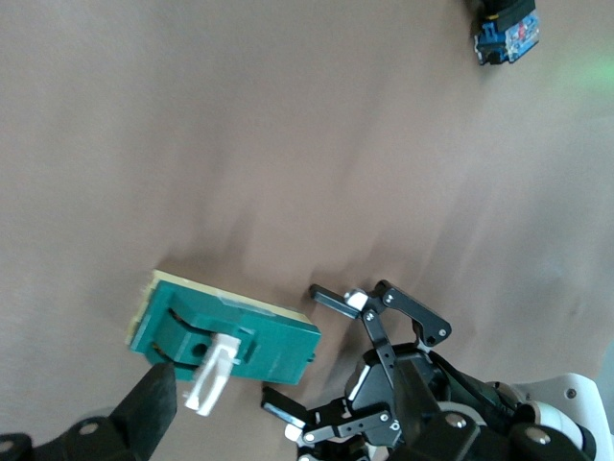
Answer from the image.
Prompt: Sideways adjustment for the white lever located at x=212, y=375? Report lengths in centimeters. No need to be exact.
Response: 4 cm to the left.

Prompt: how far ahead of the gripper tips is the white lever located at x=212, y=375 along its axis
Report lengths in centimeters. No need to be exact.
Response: Something like 4 cm.

